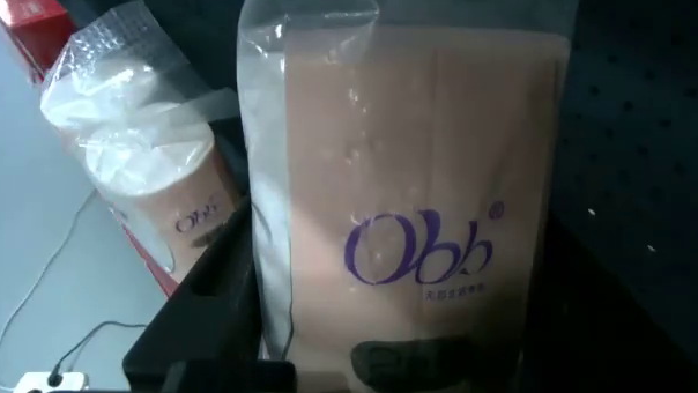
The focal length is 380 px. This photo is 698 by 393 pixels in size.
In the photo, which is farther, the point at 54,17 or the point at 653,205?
the point at 54,17

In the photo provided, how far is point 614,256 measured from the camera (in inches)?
12.20

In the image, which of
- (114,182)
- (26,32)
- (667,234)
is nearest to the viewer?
(114,182)

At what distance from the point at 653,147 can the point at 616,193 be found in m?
0.04

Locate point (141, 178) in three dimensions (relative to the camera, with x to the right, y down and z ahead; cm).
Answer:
(-11.9, -1.0, 22.1)

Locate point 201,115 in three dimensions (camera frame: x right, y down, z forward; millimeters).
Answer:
(-94, -52, 245)

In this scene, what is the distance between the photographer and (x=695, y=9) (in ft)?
0.75

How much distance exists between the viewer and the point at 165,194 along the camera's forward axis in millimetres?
221

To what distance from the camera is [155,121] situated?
0.25m

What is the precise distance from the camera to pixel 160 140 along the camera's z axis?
0.23m

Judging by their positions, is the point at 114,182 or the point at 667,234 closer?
the point at 114,182

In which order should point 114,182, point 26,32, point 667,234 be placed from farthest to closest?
point 26,32 → point 667,234 → point 114,182

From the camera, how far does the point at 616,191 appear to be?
29.5 centimetres

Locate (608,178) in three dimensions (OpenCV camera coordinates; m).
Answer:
(0.203, -0.014, 0.296)

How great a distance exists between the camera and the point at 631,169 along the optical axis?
28.2 centimetres

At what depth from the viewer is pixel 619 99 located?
27.2cm

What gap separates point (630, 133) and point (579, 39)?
78 millimetres

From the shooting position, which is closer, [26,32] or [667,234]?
[667,234]

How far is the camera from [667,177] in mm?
267

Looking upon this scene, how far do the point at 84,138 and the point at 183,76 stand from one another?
0.08 m

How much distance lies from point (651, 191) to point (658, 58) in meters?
0.09

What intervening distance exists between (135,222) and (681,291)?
0.39m
